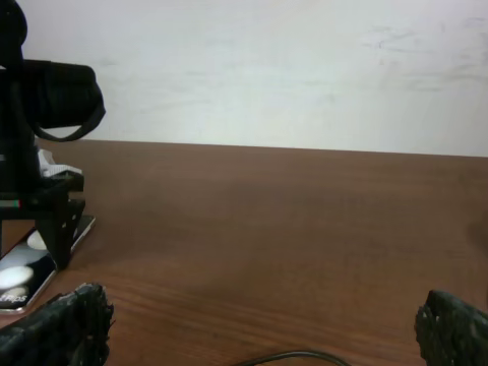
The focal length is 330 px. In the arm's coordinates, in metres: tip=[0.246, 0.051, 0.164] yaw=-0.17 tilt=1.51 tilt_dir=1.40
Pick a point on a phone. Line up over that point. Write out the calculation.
Phone: at (7, 289)
Spot straight below the gripper: below the picture
Gap right in the picture ≈ -0.288 m
Gap up in the picture ≈ 0.184 m
Picture right, in the arm's axes = (cos(yaw), sin(yaw)) = (cos(-0.17), sin(-0.17)) = (0.986, -0.169)
Picture up, in the arm's axes = (-sin(yaw), cos(yaw)) = (0.169, 0.986)
Move = gap right · picture right + gap up · picture up = -0.288 · (0.986, -0.169) + 0.184 · (0.169, 0.986) = (-0.253, 0.230) m
Goal = tip + move = (0.246, 0.051) + (-0.253, 0.230) = (-0.007, 0.281) m
Distance to move = √((-0.253)² + 0.230²) = 0.342 m
Lined up to begin with (within 0.02 m)? 0.342 ≥ 0.02, so no
